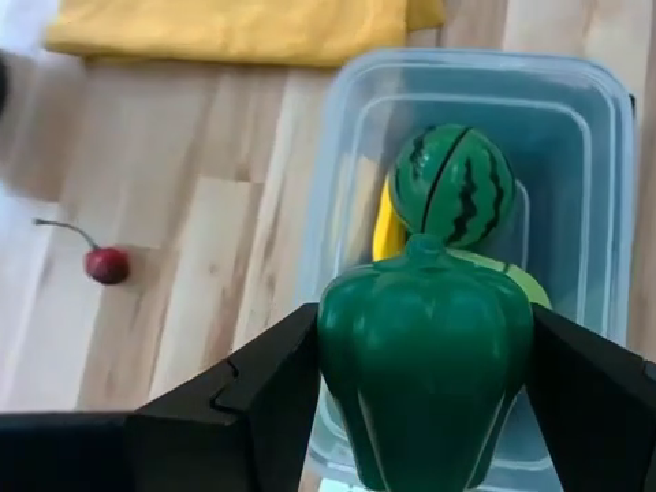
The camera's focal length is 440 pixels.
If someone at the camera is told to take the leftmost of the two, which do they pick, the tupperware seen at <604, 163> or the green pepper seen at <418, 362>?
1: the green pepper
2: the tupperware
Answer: 1
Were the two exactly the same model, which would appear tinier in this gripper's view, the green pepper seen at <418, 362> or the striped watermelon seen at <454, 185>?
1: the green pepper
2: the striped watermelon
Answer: 2
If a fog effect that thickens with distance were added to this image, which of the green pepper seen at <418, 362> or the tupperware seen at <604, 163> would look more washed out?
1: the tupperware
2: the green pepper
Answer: 1
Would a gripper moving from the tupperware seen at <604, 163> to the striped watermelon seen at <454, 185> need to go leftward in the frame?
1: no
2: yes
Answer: 2
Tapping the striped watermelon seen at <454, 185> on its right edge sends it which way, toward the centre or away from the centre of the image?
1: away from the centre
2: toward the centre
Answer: 2
